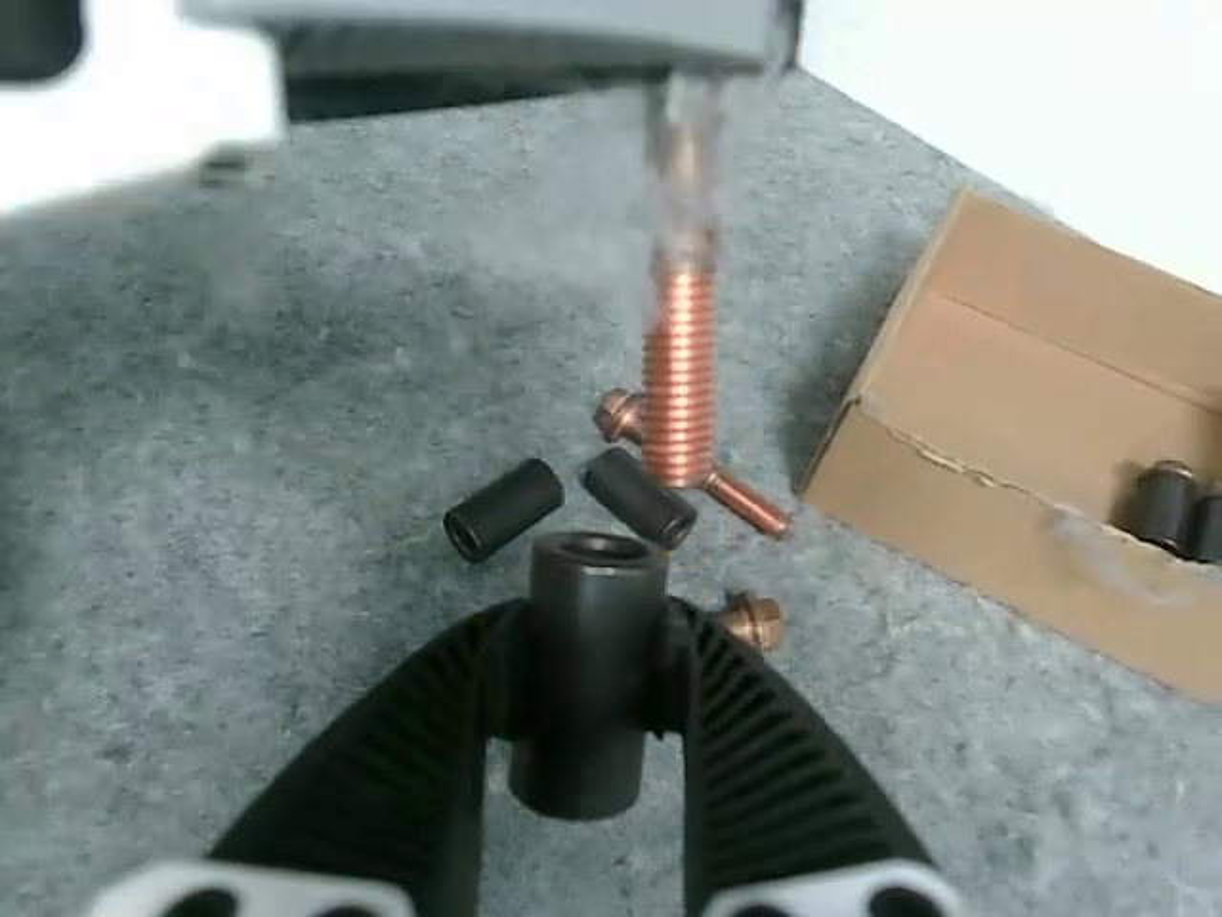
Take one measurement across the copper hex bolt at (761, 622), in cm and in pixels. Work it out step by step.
True span ≈ 2.0 cm
Opposite edges: (728, 600), (782, 636)
Apparent span = √((782 − 728)² + (636 − 600)²) = 65 px
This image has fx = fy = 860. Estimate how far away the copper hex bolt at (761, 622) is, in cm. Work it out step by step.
Distance from the camera = focal length × true span ÷ apparent span = 860 × 2.0 ÷ 65 = 26.5 cm
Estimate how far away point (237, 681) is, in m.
0.221
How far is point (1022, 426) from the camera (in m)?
0.333
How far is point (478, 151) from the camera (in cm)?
39.8
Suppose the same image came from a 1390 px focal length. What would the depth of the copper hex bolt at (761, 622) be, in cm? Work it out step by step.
Distance from the camera = focal length × true span ÷ apparent span = 1390 × 2.0 ÷ 65 = 42.8 cm
